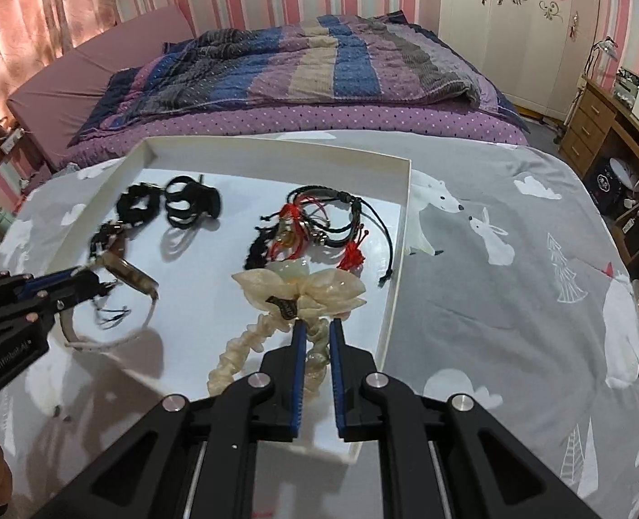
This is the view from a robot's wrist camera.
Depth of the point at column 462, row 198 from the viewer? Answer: 24.6 centimeters
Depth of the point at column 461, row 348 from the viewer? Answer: 17.5 centimeters
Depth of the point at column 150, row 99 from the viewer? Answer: 99.0 centimeters
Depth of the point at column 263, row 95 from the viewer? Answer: 86.5 centimeters
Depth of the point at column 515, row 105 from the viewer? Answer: 175.9 centimeters
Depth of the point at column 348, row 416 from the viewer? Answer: 6.6 centimeters
